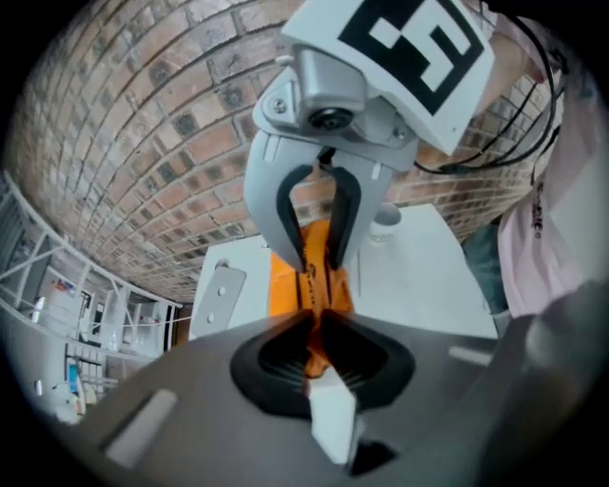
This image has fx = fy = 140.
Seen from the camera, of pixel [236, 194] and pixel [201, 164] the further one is pixel [236, 194].
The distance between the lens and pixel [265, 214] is 4 inches.
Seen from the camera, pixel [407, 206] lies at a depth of 16 inches.
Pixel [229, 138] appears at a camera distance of 9 inches.
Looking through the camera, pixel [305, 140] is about 3 inches away.
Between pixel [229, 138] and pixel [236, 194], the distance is 5 inches.
